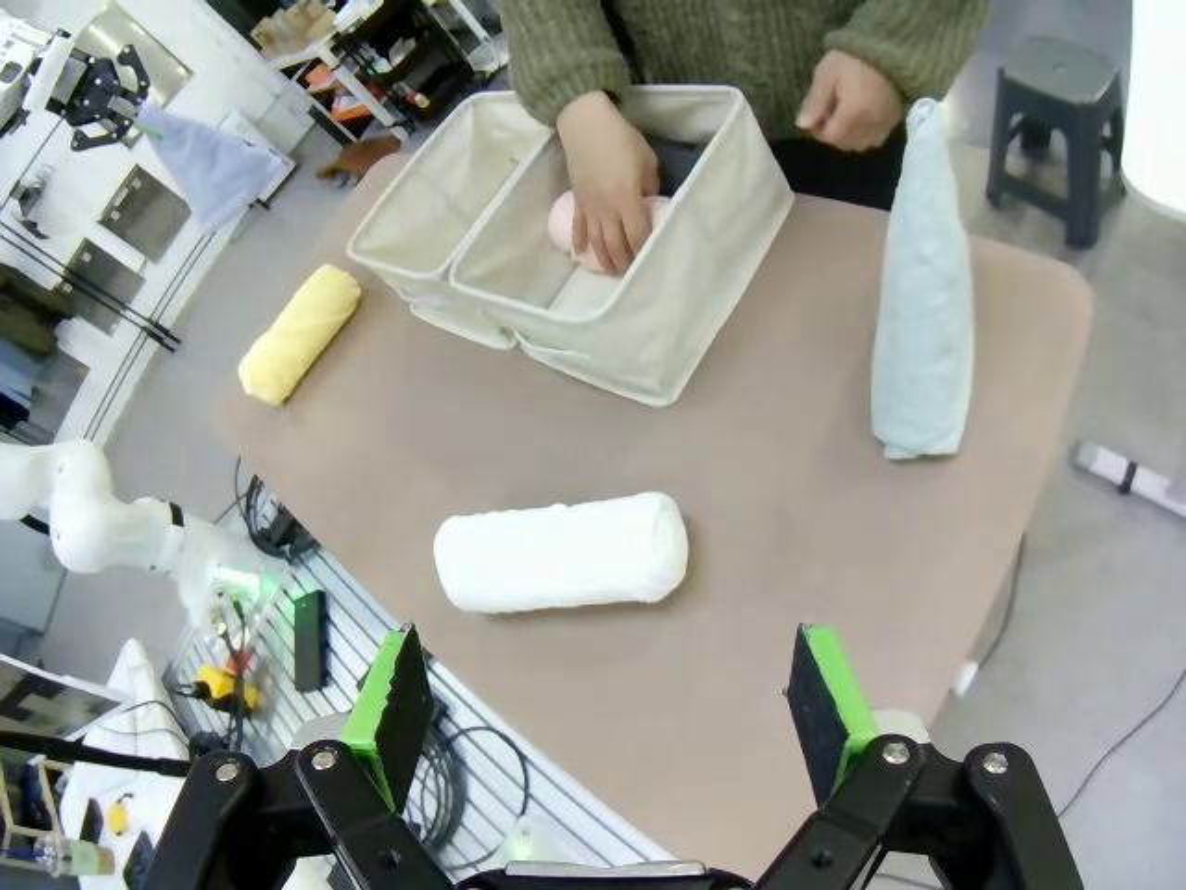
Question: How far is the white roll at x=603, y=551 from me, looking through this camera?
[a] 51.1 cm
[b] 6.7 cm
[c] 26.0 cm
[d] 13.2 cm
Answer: a

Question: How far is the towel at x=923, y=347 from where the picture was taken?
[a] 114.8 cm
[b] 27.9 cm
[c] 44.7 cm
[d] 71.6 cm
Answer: c

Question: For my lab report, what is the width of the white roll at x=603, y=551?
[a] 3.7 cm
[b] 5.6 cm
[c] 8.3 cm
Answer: c

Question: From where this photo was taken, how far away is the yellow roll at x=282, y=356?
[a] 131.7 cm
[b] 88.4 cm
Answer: b

